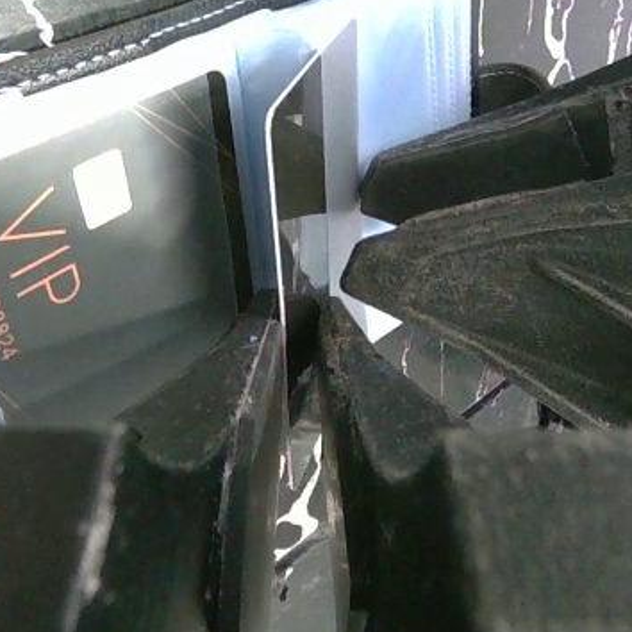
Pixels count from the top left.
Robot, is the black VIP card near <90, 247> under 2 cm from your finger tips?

no

